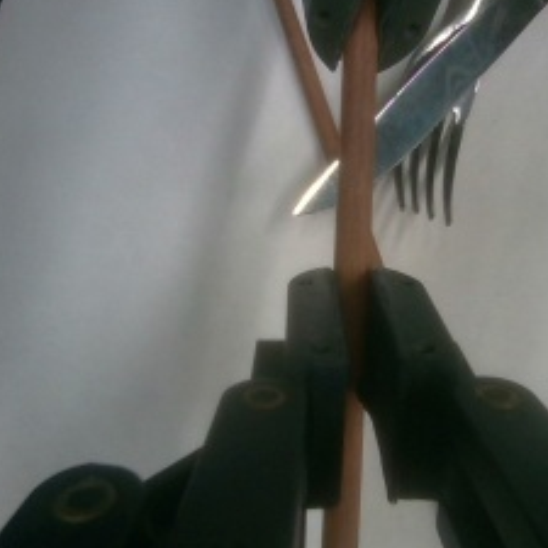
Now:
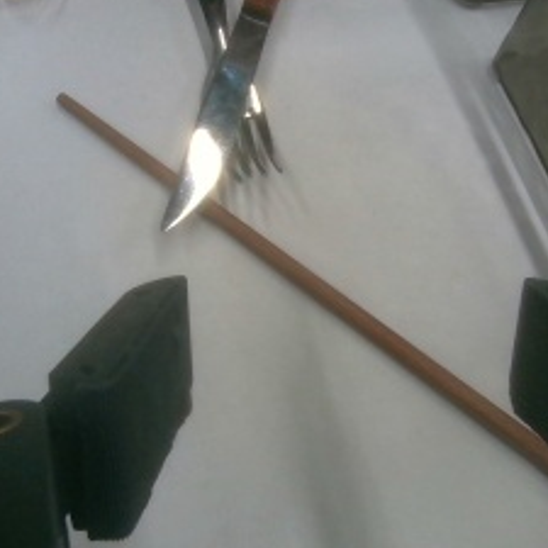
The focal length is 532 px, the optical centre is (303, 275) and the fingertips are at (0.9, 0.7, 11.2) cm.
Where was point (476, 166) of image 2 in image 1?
out of view
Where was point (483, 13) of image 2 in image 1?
out of view
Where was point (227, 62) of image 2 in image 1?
[475, 33]
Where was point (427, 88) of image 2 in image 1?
out of view
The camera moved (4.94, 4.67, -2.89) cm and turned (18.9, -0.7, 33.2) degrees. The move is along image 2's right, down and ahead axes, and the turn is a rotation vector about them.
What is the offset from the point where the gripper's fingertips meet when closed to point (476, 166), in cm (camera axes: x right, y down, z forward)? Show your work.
In image 1: out of view, so can't triangulate
Depth by eye ≈ 21.3 cm
Right of the camera = (x − centre x) × depth ÷ focal length = (476 − 303) × 21.3 ÷ 532 = 6.9 cm
Down from the camera = (y − centre y) × depth ÷ focal length = (166 − 275) × 21.3 ÷ 532 = -4.4 cm
Offset = (right, down, depth) − fingertips = (6.9, -4.4, 21.3) − (0.9, 0.7, 11.2) = (6.0, -5.1, 10.1) cm
If I closed now, would that point be between the fingertips? no
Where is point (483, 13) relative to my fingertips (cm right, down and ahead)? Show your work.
In image 1: out of view, so can't triangulate
Depth by eye ≈ 24.9 cm
Right of the camera ≈ 8.5 cm
Down from the camera ≈ -12.4 cm
Offset = (right, down, depth) − fingertips = (8.5, -12.4, 24.9) − (0.9, 0.7, 11.2) = (7.6, -13.1, 13.7) cm
If I closed now, would that point be between the fingertips? no
